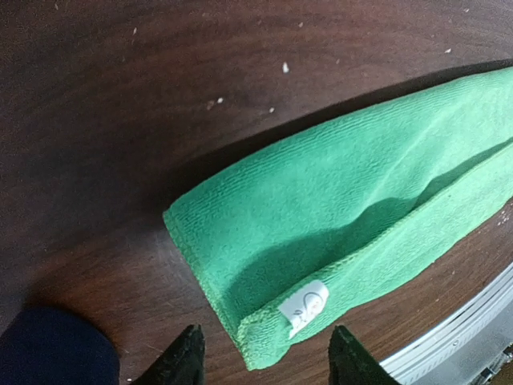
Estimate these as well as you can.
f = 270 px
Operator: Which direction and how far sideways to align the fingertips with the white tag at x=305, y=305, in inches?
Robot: right: 0.8
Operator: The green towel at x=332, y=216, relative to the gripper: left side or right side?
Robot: right
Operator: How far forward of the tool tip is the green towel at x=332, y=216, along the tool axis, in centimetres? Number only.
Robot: 6.0
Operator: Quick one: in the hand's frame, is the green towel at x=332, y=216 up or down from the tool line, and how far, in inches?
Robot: up: 0.9
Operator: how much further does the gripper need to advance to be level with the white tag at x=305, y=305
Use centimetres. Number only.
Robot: 2.9
